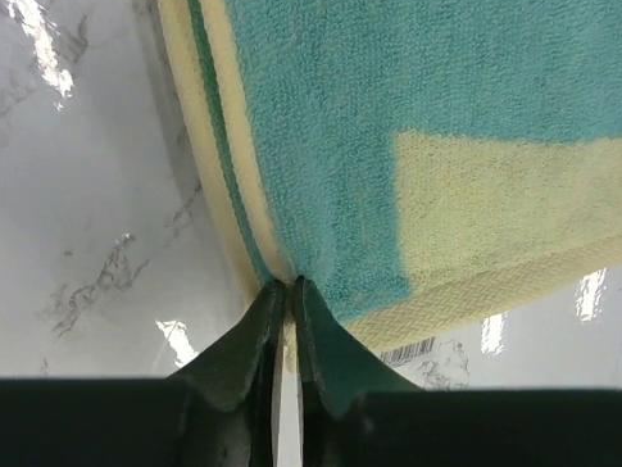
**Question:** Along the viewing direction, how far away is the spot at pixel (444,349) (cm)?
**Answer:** Roughly 20cm.

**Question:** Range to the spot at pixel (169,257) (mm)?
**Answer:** Roughly 146mm.

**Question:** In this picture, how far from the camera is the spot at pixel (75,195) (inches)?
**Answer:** Roughly 5in.

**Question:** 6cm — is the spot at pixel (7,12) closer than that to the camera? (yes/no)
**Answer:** No.

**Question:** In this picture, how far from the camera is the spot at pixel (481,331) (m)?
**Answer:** Roughly 0.20m.

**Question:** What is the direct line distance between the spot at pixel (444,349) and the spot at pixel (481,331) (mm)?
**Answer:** Roughly 17mm.

